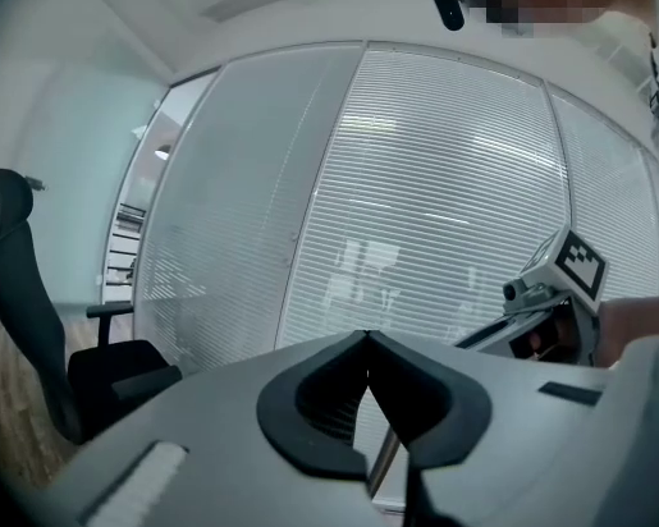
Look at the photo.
pixel (536, 211) depth estimate: 47.5 centimeters
real distance pixel (365, 215) to pixel (506, 99): 95.0 centimeters
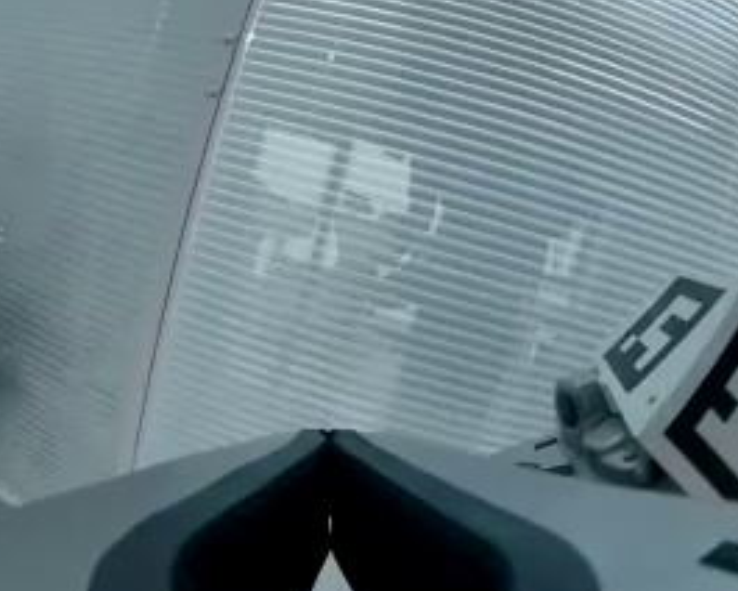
pixel (93, 216) depth estimate: 67.0 centimeters
real distance pixel (93, 216) to pixel (666, 157): 103.9 centimeters
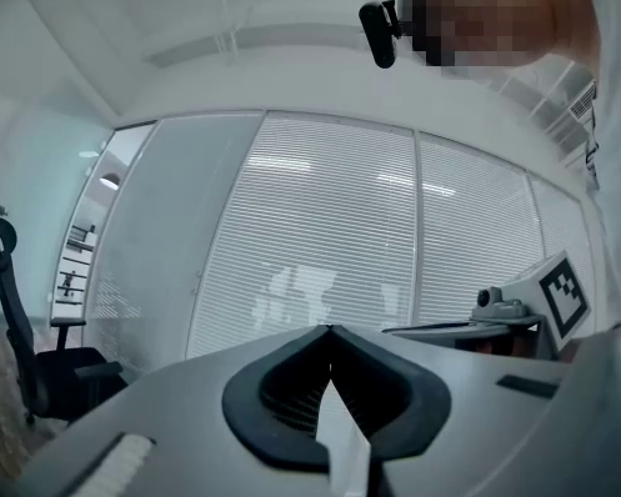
pixel (244, 71) depth estimate: 131.8 centimeters
real distance pixel (446, 206) to pixel (391, 296): 61.8 centimeters
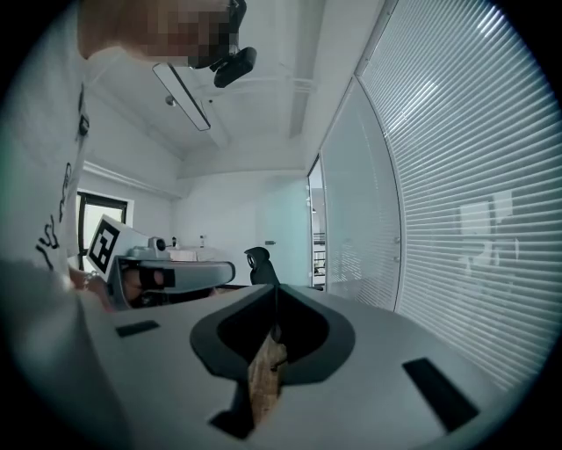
pixel (287, 219) depth estimate: 262.5 centimeters
real distance pixel (345, 143) to pixel (254, 163): 218.6 centimeters
